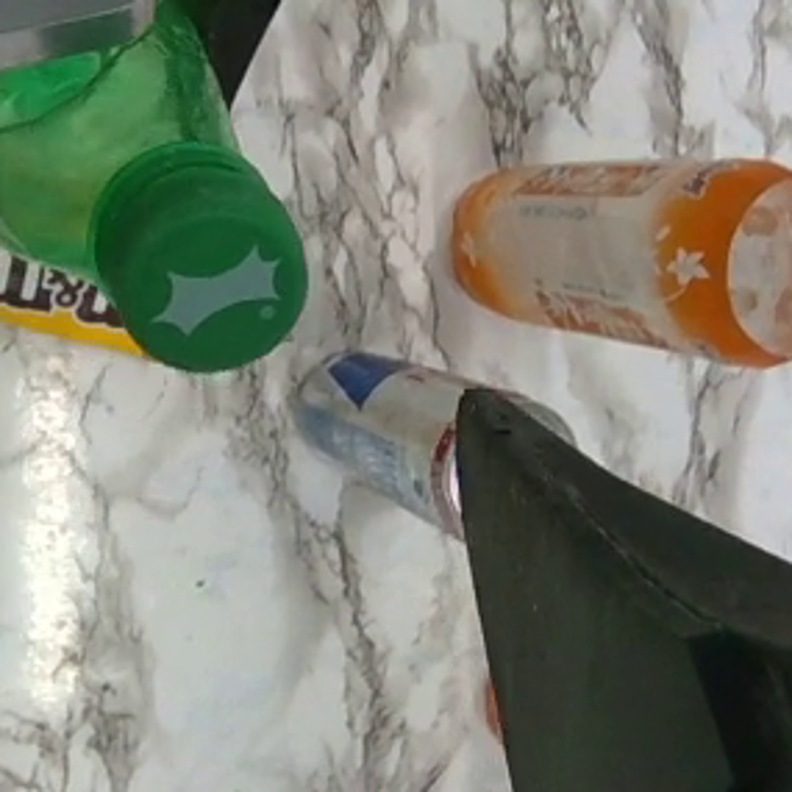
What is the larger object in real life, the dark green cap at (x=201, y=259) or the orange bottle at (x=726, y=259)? The orange bottle
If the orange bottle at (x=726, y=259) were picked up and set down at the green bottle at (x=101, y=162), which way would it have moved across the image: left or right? Left
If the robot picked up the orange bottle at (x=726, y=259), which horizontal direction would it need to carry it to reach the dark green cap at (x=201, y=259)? Left
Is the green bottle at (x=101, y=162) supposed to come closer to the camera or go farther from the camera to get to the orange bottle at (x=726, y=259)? Farther
